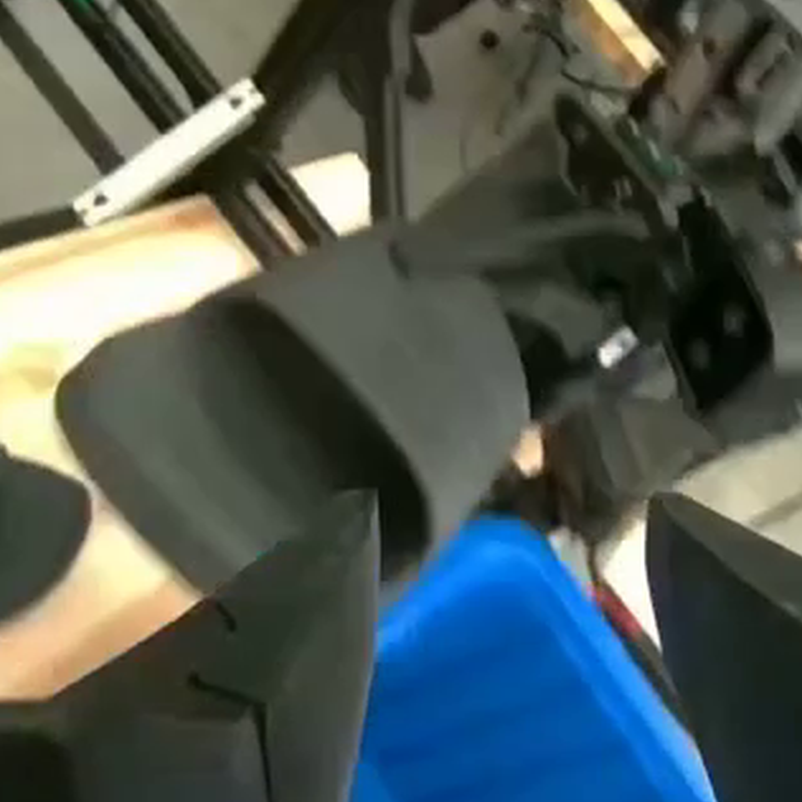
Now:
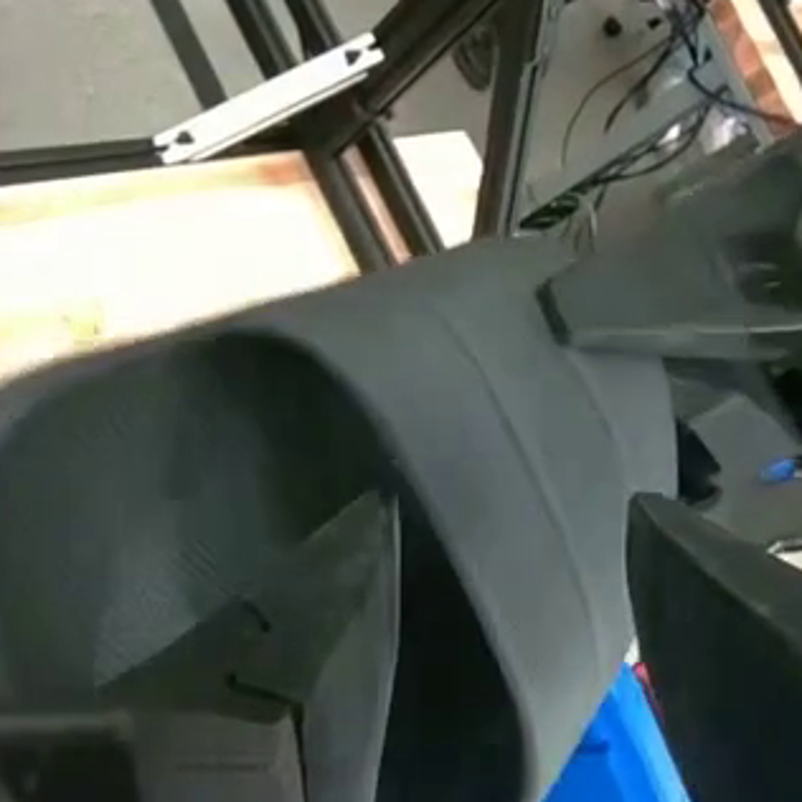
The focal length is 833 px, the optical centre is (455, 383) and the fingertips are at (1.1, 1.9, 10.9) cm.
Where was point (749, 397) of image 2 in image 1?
[560, 289]
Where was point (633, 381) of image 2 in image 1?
[460, 292]
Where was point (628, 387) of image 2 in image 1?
[457, 296]
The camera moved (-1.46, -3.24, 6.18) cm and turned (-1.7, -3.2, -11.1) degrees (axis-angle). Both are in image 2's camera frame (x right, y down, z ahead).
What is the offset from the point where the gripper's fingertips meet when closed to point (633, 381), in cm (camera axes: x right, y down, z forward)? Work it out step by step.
In image 1: (460, 292)
Lens distortion: small
With the camera's turn undone = (460, 292) rotated by (1.7, 3.2, 11.1) degrees = (526, 274)
Disparity in x = 526 − 633 = -107 px
Pixels from centre = 526 − 455 = 71 px
Depth = (focal length × move right − pixels from centre × move ahead) / disparity = (833 × (-1.46) − 71 × 6.18) / (-107) = (-1216.18 − 438.78) / (-107) = -1654.96 / (-107) = 15.5 cm
Right of the camera = (x − centre x) × depth / focal length = (633 − 455) × 15.5 / 833 = 3.3 cm
Down from the camera = (y − centre y) × depth / focal length = (381 − 383) × 15.5 / 833 = 0.0 cm
From the fingertips = (right, down, depth) − fingertips = (3.3, 0.0, 15.5) − (1.1, 1.9, 10.9) = (2.2, -1.9, 4.6) cm
Between the fingers? no
